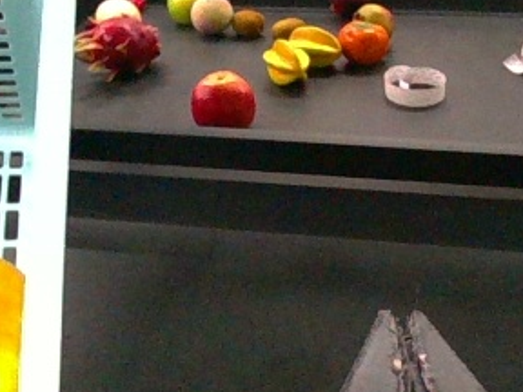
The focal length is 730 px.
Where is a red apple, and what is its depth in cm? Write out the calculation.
Location: (224, 95)
Opposite edges: (191, 98), (255, 98)
Span in pixels = 255 - 191 = 64 px
Real span ~ 9.2 cm
Distance from the camera = focal length * real span / span in pixels = 730 * 9.2 / 64 = 104.9 cm
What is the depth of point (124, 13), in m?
1.367
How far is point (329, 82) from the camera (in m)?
1.219
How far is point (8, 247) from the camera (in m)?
0.533
